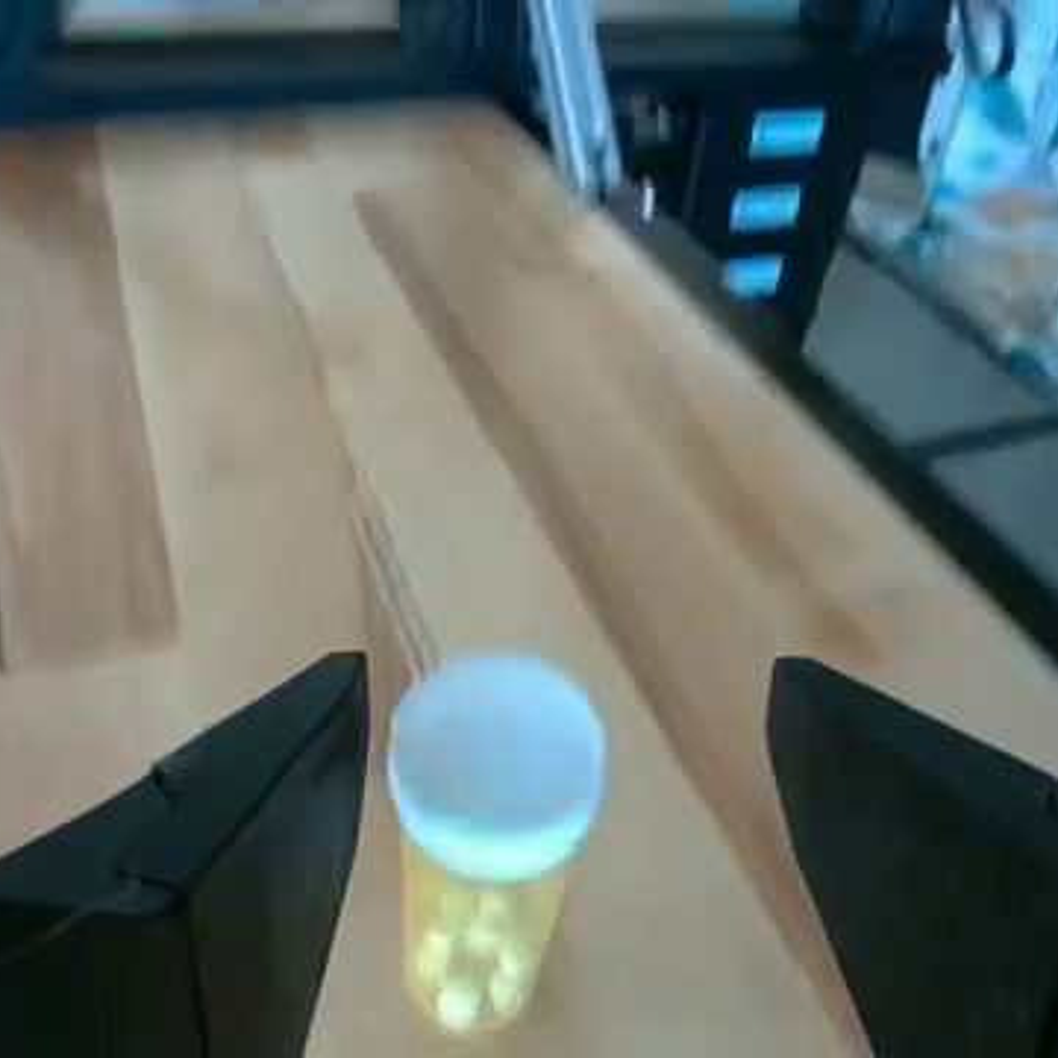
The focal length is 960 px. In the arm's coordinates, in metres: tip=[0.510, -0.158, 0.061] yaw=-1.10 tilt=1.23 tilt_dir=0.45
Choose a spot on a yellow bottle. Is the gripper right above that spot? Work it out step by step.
Yellow bottle: at (492, 839)
Where the gripper would land: (579, 756)
Error right in the image ~ -0.011 m
Error up in the image ~ -0.010 m
Image right, in the arm's axes = (cos(yaw), sin(yaw)) = (cos(-1.10), sin(-1.10)) = (0.454, -0.891)
Image up, in the arm's axes = (-sin(yaw), cos(yaw)) = (0.891, 0.454)
Move = error right * image right + error up * image up = -0.011 * (0.454, -0.891) + (-0.010) * (0.891, 0.454) = (-0.014, 0.005) m
New position = tip + move = (0.510, -0.158) + (-0.014, 0.005) = (0.496, -0.153) m
Length of the move = sqrt((-0.014)**2 + 0.005**2) = 0.015 m
Lined up (within 0.02 m)? 0.015 < 0.02, so yes
